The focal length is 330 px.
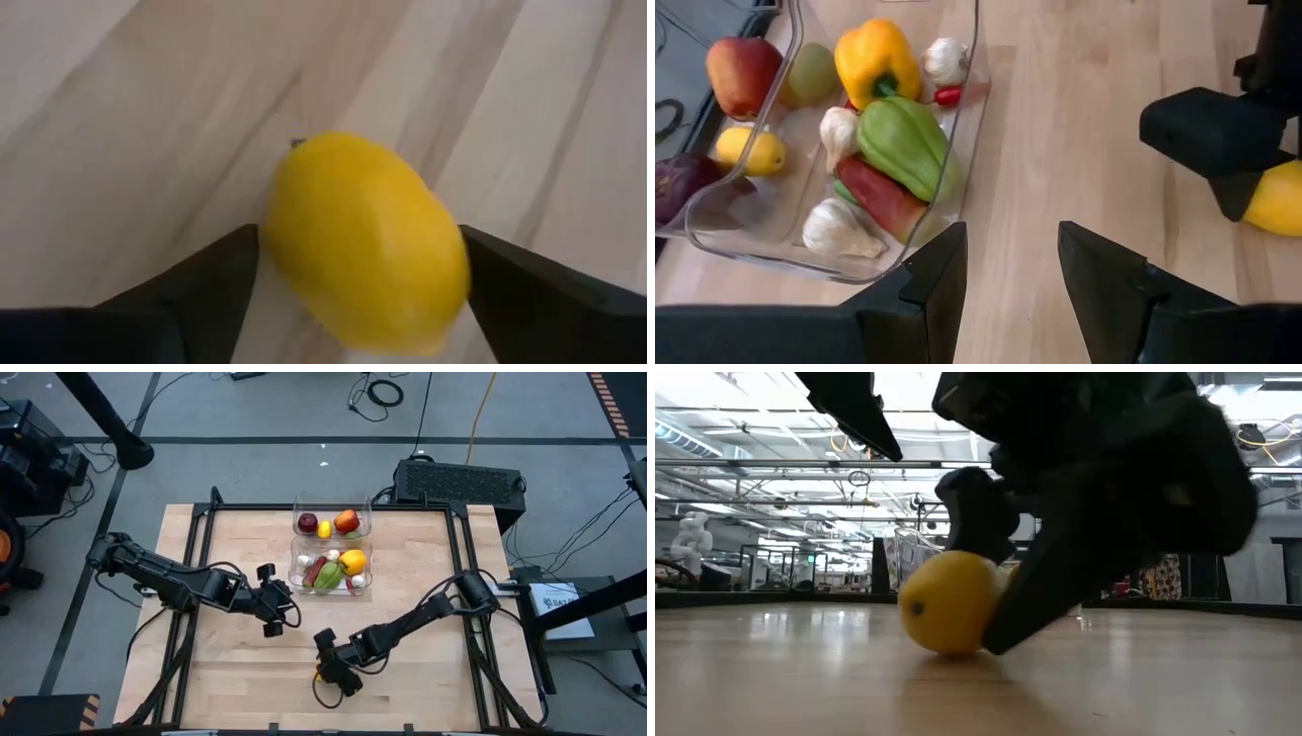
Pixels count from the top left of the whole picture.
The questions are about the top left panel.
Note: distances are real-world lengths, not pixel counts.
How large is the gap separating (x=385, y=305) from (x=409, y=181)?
0.032 metres

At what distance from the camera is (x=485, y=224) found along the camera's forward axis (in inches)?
5.14

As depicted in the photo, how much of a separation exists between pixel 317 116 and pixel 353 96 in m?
0.018

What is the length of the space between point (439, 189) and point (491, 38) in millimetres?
80

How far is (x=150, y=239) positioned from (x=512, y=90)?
0.527ft

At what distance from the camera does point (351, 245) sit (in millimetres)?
79

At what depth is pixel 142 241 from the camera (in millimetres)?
108

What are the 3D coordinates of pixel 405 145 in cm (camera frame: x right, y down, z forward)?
(3.2, -1.5, 13.2)

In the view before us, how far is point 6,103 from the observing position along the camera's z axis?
0.111 meters

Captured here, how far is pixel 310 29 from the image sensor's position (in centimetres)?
13.6

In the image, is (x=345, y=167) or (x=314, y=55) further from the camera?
(x=314, y=55)

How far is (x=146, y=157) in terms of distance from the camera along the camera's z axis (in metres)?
0.114

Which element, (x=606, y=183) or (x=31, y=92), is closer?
(x=31, y=92)

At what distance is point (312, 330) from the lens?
11.1 centimetres

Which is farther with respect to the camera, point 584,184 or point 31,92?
point 584,184

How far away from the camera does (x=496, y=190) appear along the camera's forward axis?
0.135 m

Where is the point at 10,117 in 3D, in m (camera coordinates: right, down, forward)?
(-0.106, -0.023, 0.110)
